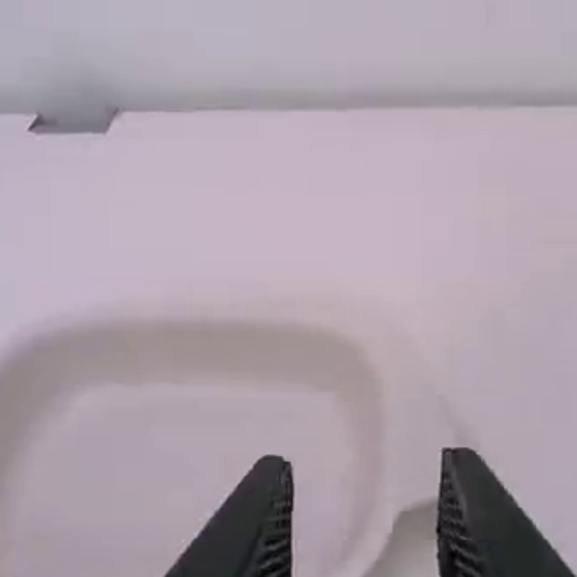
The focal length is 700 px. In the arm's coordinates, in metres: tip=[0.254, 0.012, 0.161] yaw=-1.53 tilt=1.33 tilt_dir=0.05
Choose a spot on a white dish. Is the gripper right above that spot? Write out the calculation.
White dish: at (134, 341)
Spot straight below the gripper: below the picture
Error right in the picture ≈ -0.119 m
Error up in the picture ≈ 0.177 m
Picture right, in the arm's axes = (cos(yaw), sin(yaw)) = (cos(-1.53), sin(-1.53)) = (0.041, -0.999)
Picture up, in the arm's axes = (-sin(yaw), cos(yaw)) = (0.999, 0.041)
Move = error right × picture right + error up × picture up = -0.119 × (0.041, -0.999) + 0.177 × (0.999, 0.041) = (0.172, 0.126) m
Goal = tip + move = (0.254, 0.012) + (0.172, 0.126) = (0.426, 0.138) m
Distance to move = √(0.172² + 0.126²) = 0.213 m
Lined up (within 0.02 m)? 0.213 ≥ 0.02, so no
